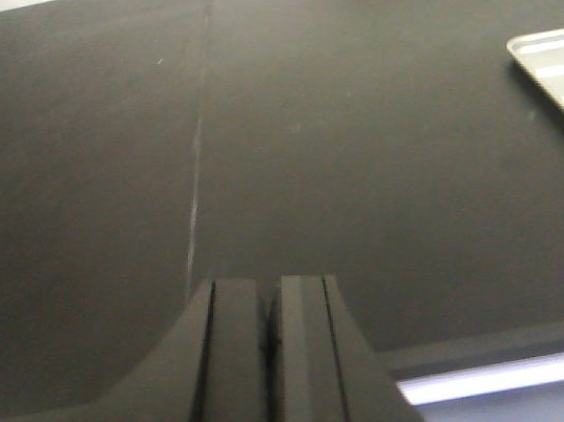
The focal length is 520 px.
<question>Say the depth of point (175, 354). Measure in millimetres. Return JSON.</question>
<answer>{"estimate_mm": 89}</answer>
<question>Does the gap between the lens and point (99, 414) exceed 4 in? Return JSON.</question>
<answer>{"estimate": false}</answer>
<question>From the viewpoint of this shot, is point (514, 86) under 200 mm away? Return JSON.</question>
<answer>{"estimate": false}</answer>
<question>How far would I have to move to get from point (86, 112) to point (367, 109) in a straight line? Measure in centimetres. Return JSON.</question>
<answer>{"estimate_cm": 27.4}</answer>
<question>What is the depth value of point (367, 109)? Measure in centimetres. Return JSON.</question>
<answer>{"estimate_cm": 41.7}</answer>
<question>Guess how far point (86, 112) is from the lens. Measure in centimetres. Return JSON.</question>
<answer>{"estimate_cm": 49.9}</answer>
